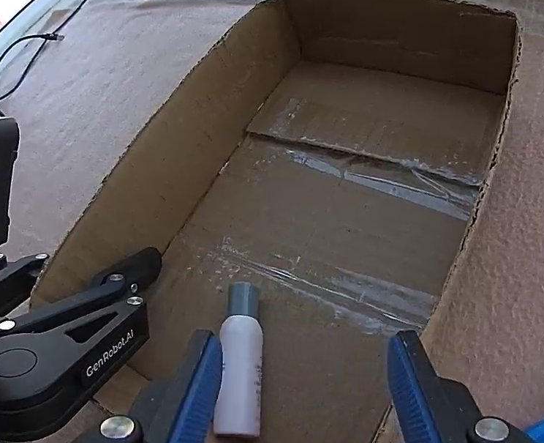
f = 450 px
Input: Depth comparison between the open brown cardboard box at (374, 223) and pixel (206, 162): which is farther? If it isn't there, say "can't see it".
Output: Pixel (206, 162) lies farther out.
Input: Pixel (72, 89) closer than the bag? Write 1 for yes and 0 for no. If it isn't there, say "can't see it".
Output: can't see it
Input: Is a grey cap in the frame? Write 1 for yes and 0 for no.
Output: 1
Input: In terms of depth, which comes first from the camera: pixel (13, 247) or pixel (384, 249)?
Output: Pixel (384, 249) is closest.
